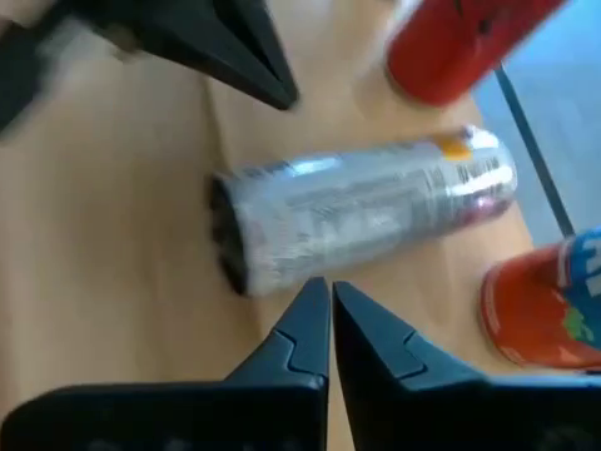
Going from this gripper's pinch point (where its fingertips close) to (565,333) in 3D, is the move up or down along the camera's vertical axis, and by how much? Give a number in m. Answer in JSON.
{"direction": "down", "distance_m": 0.031}

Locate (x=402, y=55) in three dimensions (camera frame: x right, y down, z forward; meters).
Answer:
(0.065, -0.109, 0.260)

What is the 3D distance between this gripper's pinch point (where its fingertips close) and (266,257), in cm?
5.2

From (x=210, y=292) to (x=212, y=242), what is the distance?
0.101ft

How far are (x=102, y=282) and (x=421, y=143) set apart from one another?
185mm

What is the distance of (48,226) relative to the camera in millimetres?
223

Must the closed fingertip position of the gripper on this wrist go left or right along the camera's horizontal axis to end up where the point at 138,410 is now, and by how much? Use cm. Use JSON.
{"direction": "left", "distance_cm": 2.4}

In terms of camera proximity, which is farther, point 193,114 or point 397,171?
point 193,114

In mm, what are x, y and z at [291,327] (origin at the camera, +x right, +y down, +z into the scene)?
(-2, 19, 74)

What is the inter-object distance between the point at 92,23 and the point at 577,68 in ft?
8.33

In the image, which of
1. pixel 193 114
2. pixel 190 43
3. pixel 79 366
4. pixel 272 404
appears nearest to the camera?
pixel 272 404

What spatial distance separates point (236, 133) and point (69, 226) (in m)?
0.11

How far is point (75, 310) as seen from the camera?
21.3cm

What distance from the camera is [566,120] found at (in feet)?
6.13

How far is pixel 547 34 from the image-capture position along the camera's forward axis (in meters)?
2.08

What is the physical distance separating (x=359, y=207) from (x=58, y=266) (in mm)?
165

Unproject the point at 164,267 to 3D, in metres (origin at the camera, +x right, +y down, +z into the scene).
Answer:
(-0.079, 0.024, 0.236)

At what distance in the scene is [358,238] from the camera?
170mm

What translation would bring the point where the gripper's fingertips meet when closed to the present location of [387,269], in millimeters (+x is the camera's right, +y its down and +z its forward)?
(39, 6, 122)

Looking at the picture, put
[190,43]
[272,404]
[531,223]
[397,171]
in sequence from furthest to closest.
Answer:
[531,223] → [397,171] → [190,43] → [272,404]

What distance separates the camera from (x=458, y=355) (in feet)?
0.74

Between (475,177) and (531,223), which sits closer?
(475,177)

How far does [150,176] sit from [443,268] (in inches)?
7.41

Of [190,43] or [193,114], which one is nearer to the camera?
[190,43]

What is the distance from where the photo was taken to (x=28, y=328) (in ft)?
0.67

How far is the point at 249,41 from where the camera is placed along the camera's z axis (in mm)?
171

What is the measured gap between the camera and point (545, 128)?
1798mm
